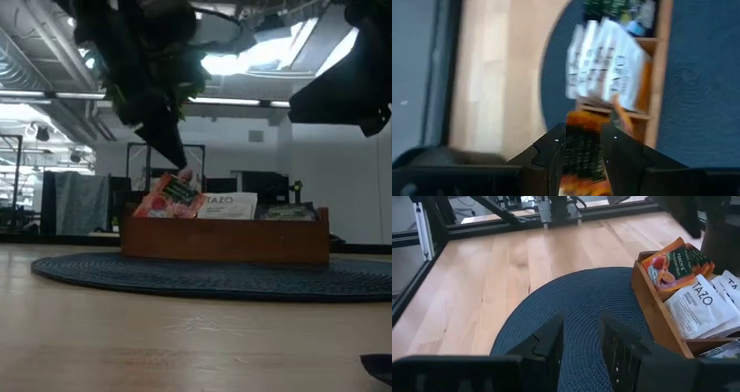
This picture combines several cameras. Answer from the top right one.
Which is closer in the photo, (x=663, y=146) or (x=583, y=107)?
(x=583, y=107)

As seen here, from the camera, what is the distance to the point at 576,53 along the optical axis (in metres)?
0.160

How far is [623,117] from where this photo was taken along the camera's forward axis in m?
0.155

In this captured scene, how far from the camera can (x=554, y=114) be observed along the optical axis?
24.5cm

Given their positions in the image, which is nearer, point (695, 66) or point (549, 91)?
point (695, 66)

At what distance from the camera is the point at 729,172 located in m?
0.034

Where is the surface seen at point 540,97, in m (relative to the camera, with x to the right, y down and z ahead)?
(-0.036, 0.000, 0.256)

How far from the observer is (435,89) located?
0.976ft

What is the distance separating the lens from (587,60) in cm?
15.7

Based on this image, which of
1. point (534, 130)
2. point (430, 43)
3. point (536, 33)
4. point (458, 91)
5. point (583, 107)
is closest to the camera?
point (583, 107)

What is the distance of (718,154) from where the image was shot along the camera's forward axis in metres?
0.182

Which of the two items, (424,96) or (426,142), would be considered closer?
(426,142)

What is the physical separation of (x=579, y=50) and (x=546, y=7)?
0.527 feet

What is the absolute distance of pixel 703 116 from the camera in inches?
7.54

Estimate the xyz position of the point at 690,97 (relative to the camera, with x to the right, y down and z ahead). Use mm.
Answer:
(140, -1, 199)

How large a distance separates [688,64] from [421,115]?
1.383 ft

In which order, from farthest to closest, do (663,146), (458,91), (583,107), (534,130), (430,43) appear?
(430,43)
(458,91)
(534,130)
(663,146)
(583,107)

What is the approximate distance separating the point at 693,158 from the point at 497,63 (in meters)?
0.293

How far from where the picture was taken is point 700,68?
0.656 feet

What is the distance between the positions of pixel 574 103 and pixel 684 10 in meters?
0.178

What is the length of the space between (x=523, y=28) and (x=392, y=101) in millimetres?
300

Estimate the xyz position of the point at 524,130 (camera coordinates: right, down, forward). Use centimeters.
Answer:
(-5.8, 4.7, 25.5)

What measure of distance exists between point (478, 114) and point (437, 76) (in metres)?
0.100
